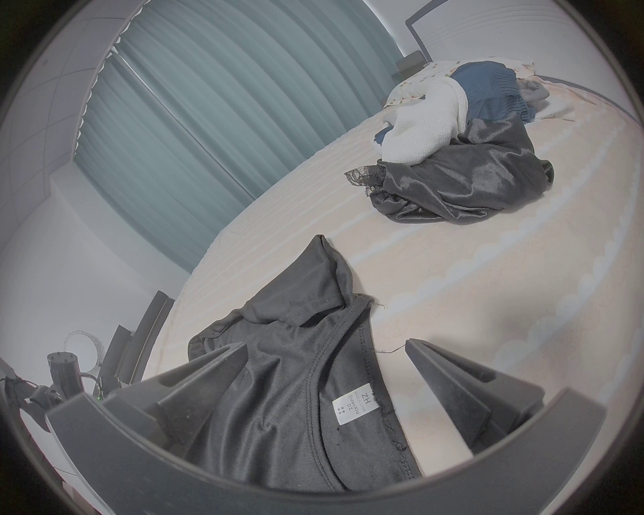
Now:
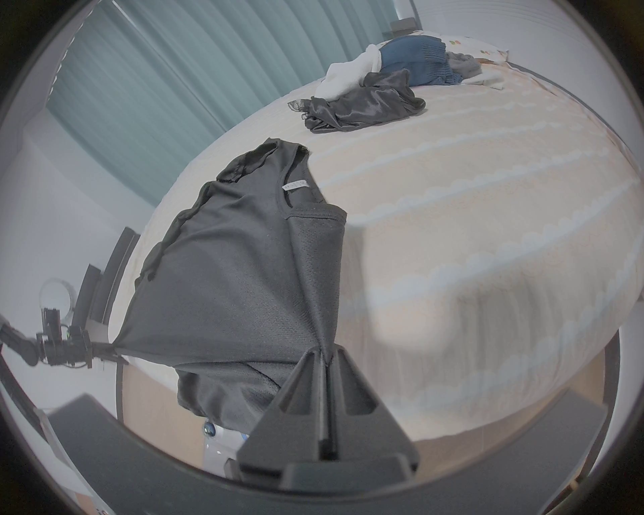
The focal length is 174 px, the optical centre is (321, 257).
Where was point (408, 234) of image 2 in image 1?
out of view
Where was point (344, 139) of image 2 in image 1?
[470, 244]
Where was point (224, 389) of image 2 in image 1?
out of view
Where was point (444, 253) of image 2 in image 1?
out of view
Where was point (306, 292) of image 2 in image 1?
out of view
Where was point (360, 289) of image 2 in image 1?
out of view
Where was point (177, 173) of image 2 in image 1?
[208, 240]
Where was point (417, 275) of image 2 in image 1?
out of view
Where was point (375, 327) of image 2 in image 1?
out of view
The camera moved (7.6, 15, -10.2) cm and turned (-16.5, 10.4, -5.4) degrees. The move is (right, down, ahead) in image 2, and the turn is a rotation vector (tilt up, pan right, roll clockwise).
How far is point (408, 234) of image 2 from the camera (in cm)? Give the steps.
Match in image 1: out of view, so can't triangulate
Estimated depth: about 13.3 cm
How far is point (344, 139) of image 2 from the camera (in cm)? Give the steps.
Match in image 1: (470, 244)
Lens distortion: too large to triangulate
Estimated depth: about 24.4 cm
